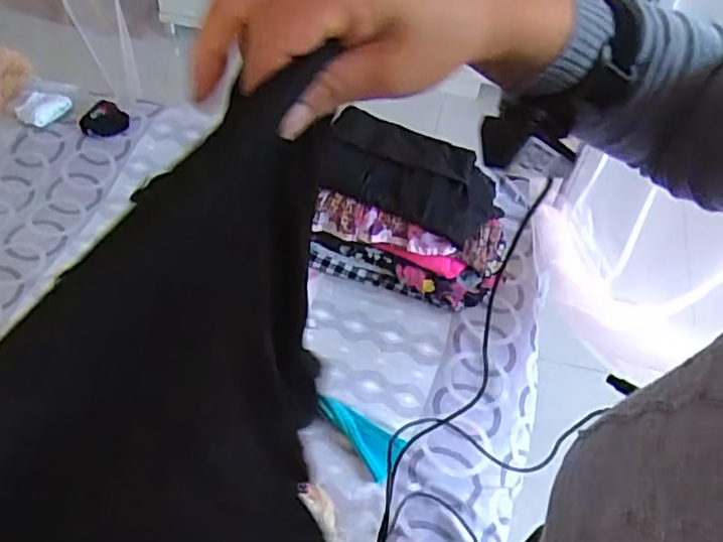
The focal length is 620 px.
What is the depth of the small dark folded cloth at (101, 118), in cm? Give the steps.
Opposite edges: (79, 120), (129, 120)
Actual size ≈ 10.1 cm
Apparent size = 129 - 79 = 50 px
Distance = focal length × actual size / apparent size = 620 × 10.1 / 50 = 125.2 cm
